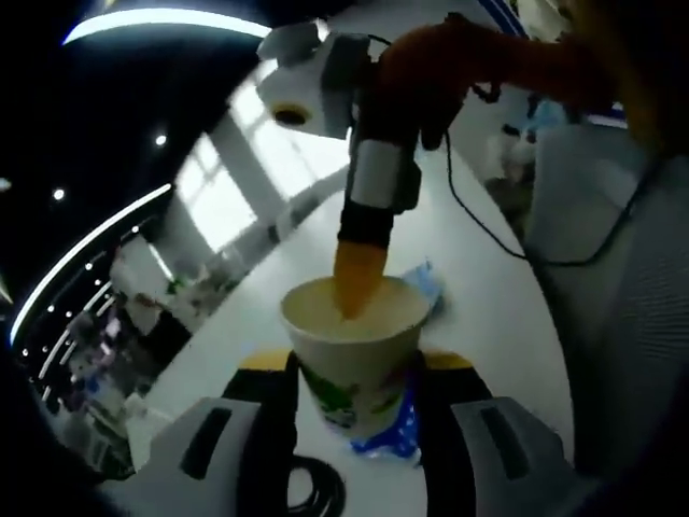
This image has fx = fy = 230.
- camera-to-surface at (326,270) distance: 0.605 meters
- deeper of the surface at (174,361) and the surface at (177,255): The surface at (177,255)
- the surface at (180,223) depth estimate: 3.937 meters
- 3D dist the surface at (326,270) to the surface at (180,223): 5.049 meters
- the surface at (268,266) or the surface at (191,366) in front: The surface at (191,366)
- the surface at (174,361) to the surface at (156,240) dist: 6.469 meters
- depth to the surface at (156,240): 4.756 meters
